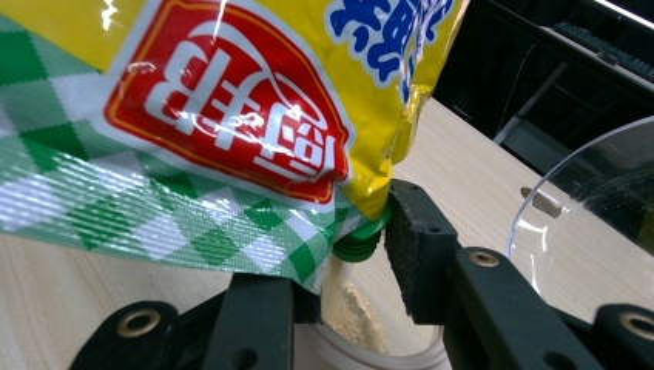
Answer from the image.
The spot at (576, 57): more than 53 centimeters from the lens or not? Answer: Yes
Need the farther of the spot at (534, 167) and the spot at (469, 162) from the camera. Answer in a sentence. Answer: That's the spot at (534, 167).
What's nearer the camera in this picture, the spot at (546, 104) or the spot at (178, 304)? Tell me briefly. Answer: Should be the spot at (178, 304).
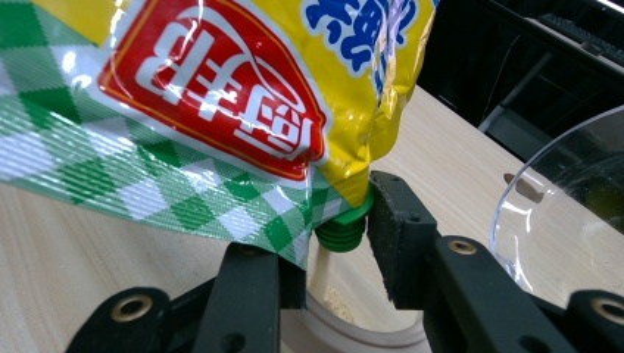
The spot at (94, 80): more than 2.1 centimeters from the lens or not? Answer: Yes
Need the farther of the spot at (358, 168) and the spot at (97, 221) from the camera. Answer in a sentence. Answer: That's the spot at (97, 221).
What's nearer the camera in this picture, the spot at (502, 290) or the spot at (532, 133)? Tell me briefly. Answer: Should be the spot at (502, 290).
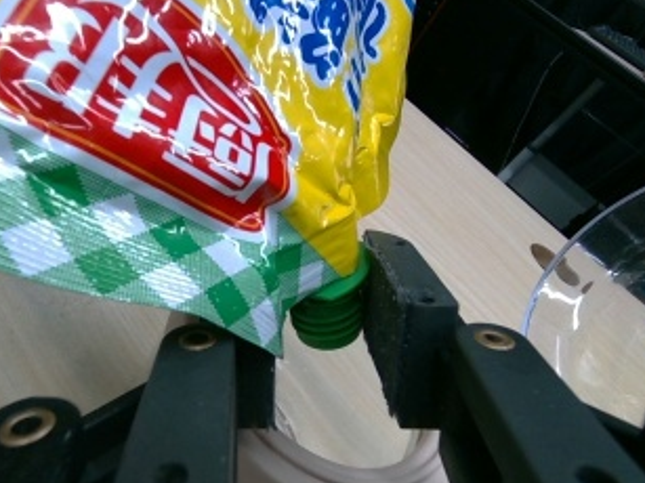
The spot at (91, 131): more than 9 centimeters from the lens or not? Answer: No
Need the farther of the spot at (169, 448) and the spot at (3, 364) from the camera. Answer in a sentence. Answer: That's the spot at (3, 364).
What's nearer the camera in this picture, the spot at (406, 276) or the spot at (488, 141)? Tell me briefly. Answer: Should be the spot at (406, 276).
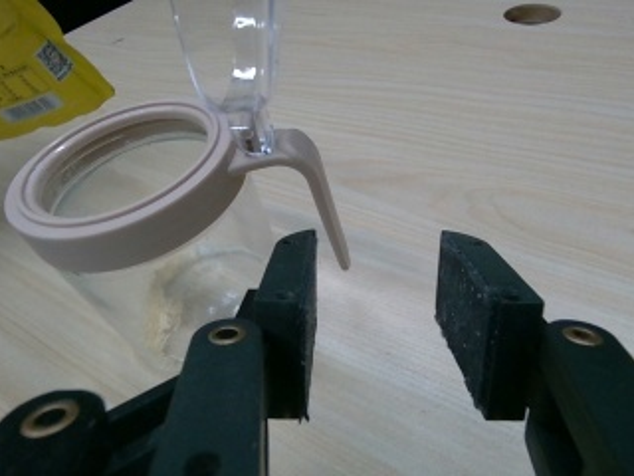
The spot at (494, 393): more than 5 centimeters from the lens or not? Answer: Yes
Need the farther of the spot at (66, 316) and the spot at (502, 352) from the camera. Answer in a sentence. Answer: That's the spot at (66, 316).
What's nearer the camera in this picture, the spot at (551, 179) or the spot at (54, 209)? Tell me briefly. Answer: Should be the spot at (54, 209).
